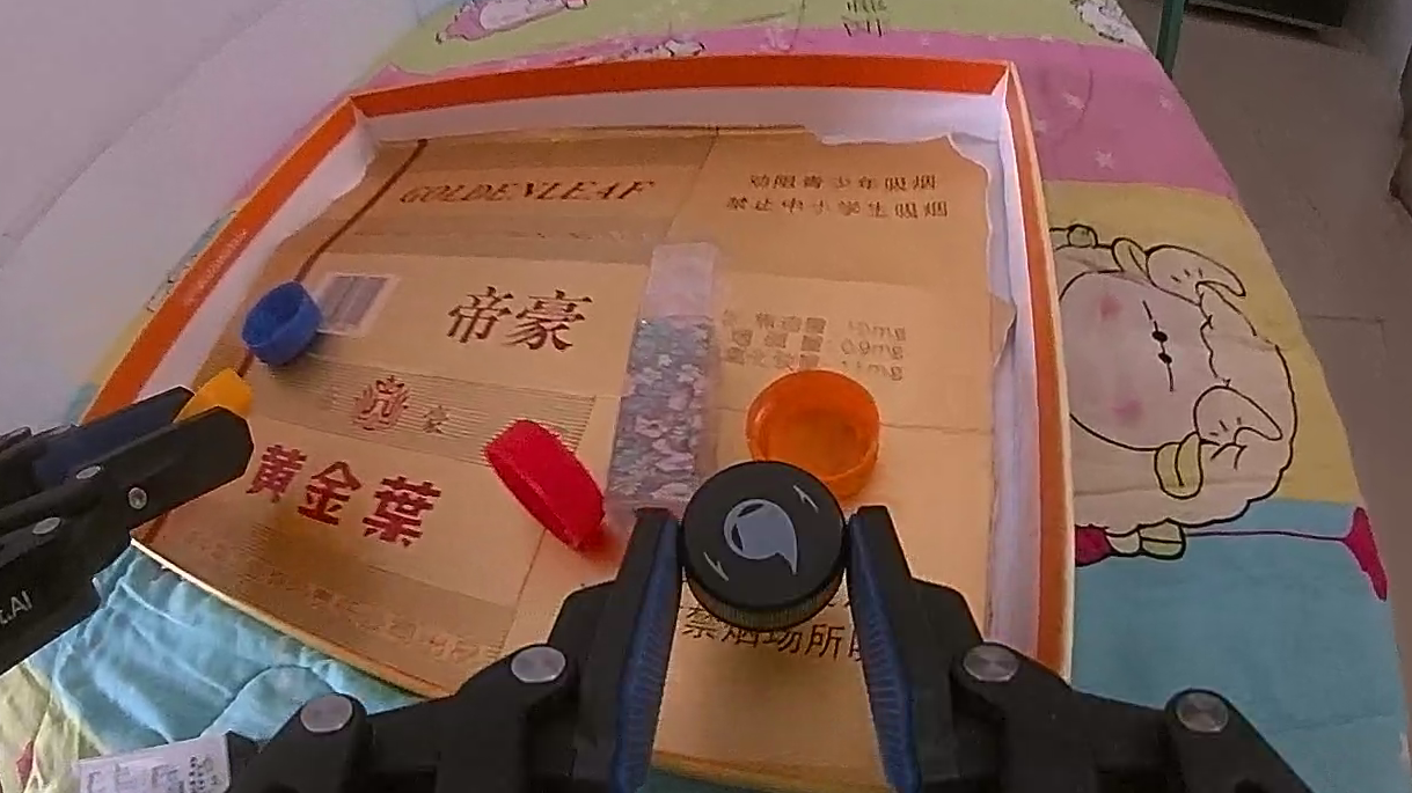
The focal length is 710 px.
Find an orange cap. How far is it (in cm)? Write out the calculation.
Position in the image: (813, 428)
Endpoints: (757, 394), (877, 457)
Size in the image = √((877 - 757)² + (457 - 394)²) = 136 px
Physical size ≈ 3.1 cm
Depth = focal length × physical size / size in the image = 710 × 3.1 / 136 = 16.2 cm
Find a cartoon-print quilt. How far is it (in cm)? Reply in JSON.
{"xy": [1182, 336], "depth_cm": 18.2}
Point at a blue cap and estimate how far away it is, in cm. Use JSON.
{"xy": [284, 324], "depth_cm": 20.6}
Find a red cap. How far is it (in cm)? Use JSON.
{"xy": [547, 483], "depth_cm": 14.0}
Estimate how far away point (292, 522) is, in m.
0.17
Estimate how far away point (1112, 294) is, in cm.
19.6
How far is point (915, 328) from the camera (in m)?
0.19
